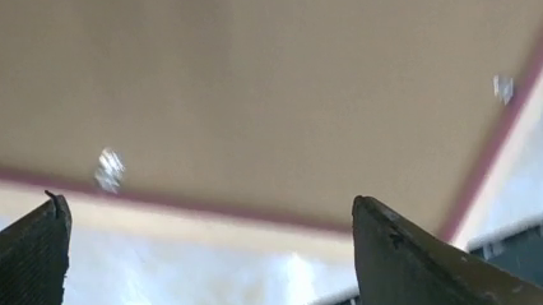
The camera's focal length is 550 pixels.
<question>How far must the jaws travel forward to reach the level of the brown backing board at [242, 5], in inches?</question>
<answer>The brown backing board at [242, 5]: 4.8 in.</answer>
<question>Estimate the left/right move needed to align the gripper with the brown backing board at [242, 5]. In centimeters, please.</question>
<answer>That's 1.3 cm right.</answer>
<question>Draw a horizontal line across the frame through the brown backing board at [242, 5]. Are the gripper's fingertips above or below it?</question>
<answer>In the frame, the gripper's fingertips are below the brown backing board at [242, 5].</answer>
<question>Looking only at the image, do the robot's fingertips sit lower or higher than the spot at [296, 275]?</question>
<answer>In the image, the robot's fingertips appear higher than the spot at [296, 275].</answer>
